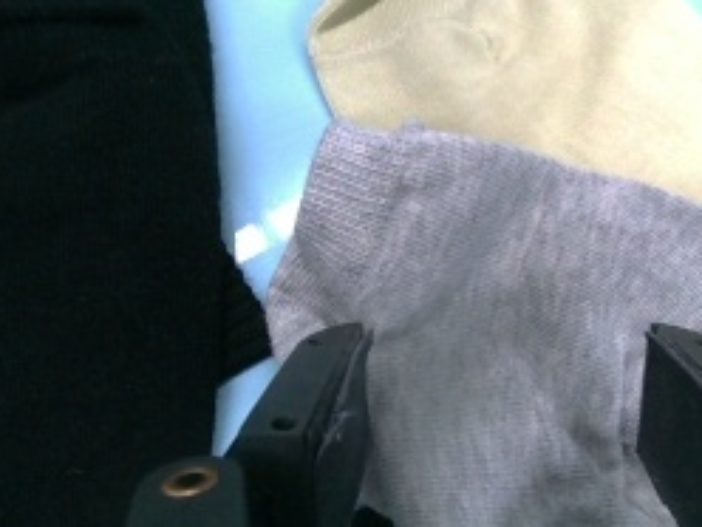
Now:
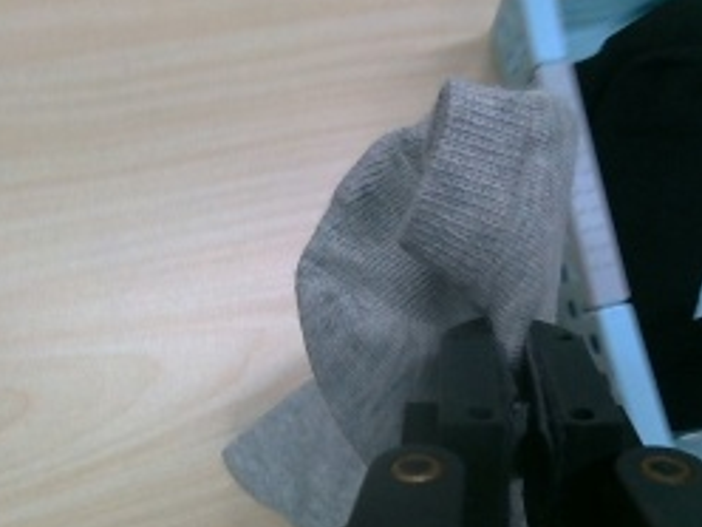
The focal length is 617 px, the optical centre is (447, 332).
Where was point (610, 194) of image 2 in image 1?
out of view
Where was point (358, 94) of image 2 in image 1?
out of view
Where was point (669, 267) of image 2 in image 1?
out of view
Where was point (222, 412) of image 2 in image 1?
out of view
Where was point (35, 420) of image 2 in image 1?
out of view
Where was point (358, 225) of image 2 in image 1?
out of view
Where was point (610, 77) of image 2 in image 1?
out of view
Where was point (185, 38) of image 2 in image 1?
out of view
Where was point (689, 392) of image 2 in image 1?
out of view
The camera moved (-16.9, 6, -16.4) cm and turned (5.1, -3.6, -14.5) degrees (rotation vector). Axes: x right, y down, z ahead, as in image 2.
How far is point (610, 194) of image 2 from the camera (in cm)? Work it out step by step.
In image 1: out of view, so can't triangulate
Depth ≈ 26.6 cm
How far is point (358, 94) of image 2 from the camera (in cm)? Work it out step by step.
In image 1: out of view, so can't triangulate
Depth ≈ 26.4 cm
